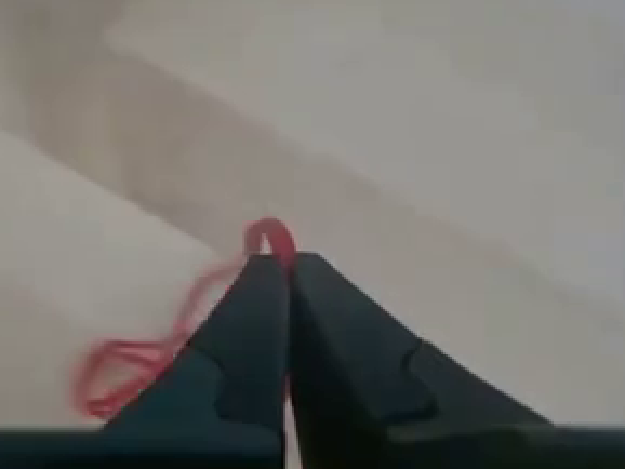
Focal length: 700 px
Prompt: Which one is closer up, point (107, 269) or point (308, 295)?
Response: point (308, 295)

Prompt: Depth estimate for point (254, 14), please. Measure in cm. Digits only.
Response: 25.6

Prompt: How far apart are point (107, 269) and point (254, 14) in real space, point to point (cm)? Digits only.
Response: 10.8

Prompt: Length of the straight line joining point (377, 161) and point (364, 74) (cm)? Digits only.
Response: 3.2

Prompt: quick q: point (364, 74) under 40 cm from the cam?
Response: yep

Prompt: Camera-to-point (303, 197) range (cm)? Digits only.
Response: 24.8

